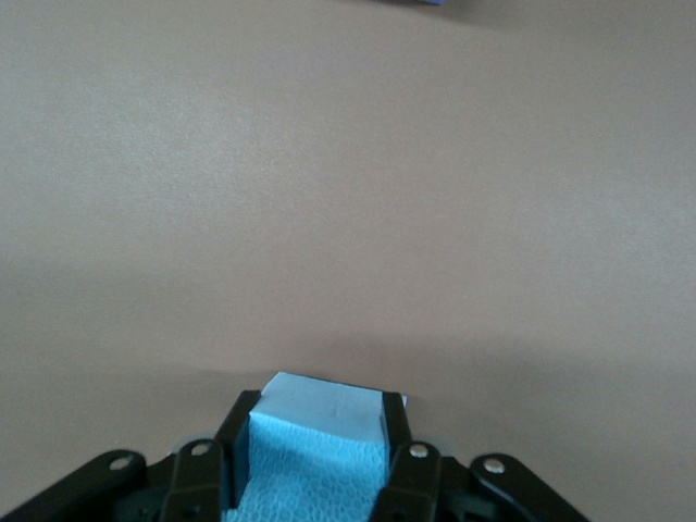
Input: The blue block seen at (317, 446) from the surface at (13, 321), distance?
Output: ~16.9 centimeters
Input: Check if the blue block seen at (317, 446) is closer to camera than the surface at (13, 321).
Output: yes
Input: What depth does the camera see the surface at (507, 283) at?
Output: ~20.1 centimeters
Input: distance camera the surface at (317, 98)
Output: ~20.1 centimeters
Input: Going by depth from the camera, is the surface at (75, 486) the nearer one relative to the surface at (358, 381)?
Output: yes
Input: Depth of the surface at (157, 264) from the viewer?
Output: ~20.1 centimeters
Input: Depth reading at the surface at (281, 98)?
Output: ~20.1 centimeters
